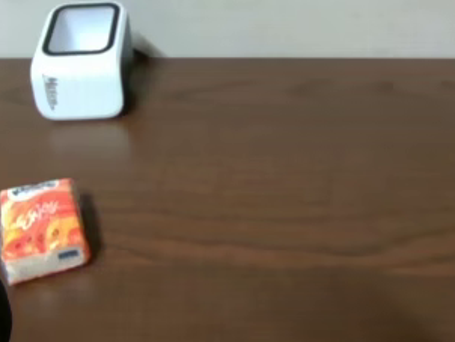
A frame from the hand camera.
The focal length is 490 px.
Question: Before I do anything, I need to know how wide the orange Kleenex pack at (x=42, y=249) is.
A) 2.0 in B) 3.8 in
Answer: A

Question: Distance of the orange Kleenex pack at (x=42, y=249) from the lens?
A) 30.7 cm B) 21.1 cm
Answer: A

